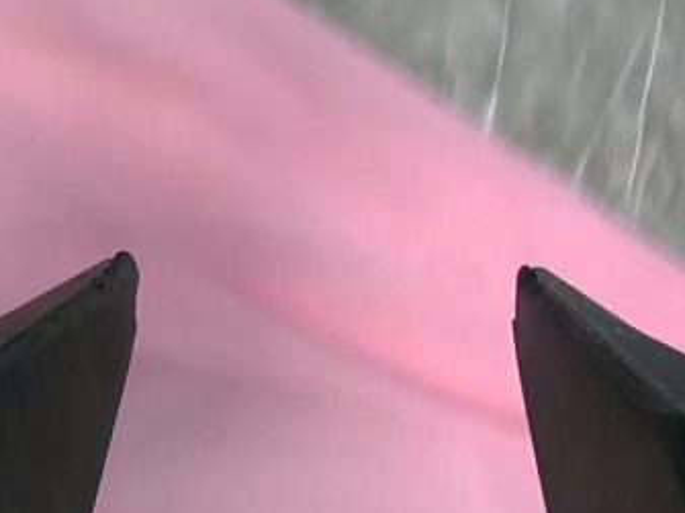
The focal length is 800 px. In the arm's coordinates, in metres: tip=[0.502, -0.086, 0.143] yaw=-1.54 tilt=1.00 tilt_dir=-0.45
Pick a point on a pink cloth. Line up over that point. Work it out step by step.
Pink cloth: at (5, 78)
Where the gripper would land: (109, 226)
Offset right in the image ≈ -0.031 m
Offset up in the image ≈ 0.044 m
Image right, in the arm's axes = (cos(yaw), sin(yaw)) = (cos(-1.54), sin(-1.54)) = (0.031, -1.000)
Image up, in the arm's axes = (-sin(yaw), cos(yaw)) = (1.000, 0.031)
Move = offset right * image right + offset up * image up = -0.031 * (0.031, -1.000) + 0.044 * (1.000, 0.031) = (0.043, 0.032) m
Target = tip + move = (0.502, -0.086) + (0.043, 0.032) = (0.545, -0.054) m
Distance to move = sqrt(0.043^2 + 0.032^2) = 0.054 m
Lined up before moving (within 0.02 m)? 0.054 >= 0.02, so no
